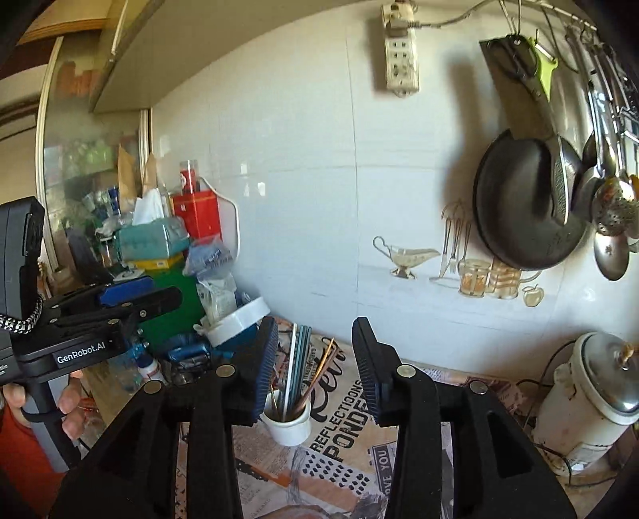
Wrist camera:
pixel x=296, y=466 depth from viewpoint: 32.8 centimetres
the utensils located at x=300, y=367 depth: 41.0 centimetres
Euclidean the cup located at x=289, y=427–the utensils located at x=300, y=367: 11.3 centimetres
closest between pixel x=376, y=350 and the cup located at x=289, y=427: Pixel x=376, y=350
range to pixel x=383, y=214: 44.2 centimetres
